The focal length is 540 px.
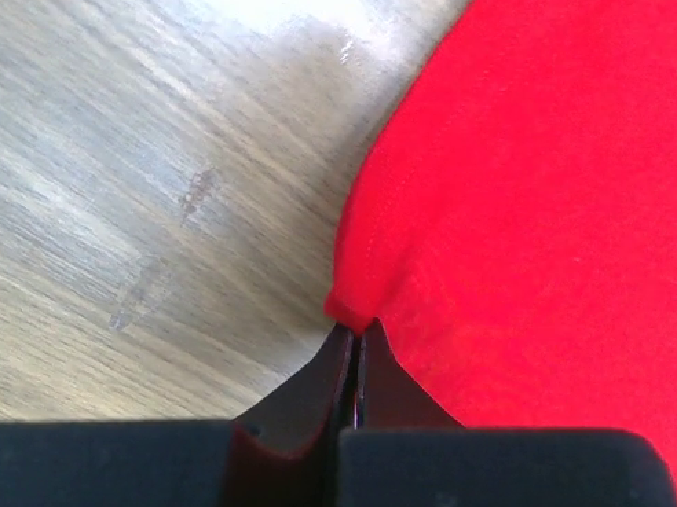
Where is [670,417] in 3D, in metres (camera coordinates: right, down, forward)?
(0.116, 0.057, 0.176)

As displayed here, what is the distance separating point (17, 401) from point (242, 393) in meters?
0.060

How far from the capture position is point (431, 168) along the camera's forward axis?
0.141 metres

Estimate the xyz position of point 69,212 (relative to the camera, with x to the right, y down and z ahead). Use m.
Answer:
(-0.066, -0.010, 0.138)

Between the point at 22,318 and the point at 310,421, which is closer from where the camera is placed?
the point at 310,421

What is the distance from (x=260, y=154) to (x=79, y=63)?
45 mm

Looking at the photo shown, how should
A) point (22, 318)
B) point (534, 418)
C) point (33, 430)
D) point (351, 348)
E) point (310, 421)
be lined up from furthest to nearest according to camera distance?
1. point (534, 418)
2. point (22, 318)
3. point (351, 348)
4. point (310, 421)
5. point (33, 430)

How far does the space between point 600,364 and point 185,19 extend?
15.4 cm

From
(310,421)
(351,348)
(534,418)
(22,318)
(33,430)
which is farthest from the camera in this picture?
(534,418)

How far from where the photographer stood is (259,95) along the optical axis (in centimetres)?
13.4

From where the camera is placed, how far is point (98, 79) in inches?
5.10

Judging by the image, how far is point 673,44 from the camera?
0.137m

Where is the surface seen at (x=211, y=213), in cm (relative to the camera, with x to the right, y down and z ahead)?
(-3.2, -1.0, 14.1)

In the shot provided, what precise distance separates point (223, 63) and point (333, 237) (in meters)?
0.051

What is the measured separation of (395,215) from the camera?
0.144m

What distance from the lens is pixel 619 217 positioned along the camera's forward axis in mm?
151

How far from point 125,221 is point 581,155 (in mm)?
122

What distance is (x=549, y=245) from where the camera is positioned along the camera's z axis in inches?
5.95

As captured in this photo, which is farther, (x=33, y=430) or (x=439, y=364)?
(x=439, y=364)

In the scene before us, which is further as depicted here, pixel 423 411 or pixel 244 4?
pixel 244 4

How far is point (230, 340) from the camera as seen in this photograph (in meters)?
0.152

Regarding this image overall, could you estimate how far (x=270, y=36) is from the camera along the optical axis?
0.427 ft
